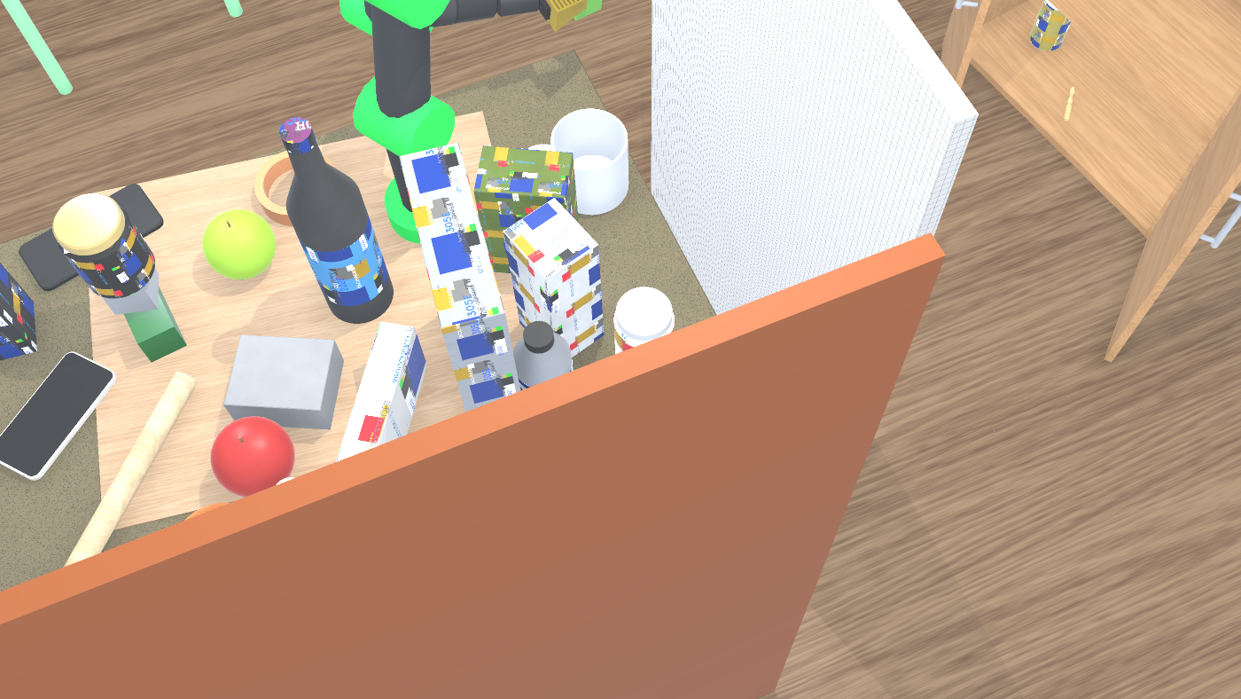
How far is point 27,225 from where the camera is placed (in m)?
2.39

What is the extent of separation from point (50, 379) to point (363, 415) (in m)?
0.39

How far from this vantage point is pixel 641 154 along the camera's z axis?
2.44 metres

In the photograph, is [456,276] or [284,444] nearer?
[456,276]

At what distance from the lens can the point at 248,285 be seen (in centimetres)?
143.7

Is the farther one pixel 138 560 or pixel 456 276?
pixel 456 276

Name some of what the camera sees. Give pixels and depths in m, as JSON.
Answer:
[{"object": "phone", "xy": [54, 415], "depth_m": 1.353}]

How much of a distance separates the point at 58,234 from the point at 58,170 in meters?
1.34

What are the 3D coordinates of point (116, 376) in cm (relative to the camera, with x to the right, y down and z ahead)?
(-55.9, 3.0, 138.1)

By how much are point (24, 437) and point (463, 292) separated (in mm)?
584

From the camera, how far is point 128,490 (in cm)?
129.8

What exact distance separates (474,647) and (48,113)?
1.88 metres

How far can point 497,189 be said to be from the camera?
4.260ft

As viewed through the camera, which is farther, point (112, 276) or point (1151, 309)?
point (1151, 309)

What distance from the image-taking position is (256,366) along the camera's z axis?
52.34 inches

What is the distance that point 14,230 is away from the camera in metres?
2.39

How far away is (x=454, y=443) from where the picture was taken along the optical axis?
776mm

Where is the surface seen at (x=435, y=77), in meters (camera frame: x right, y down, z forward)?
(-0.378, -0.556, 2.545)
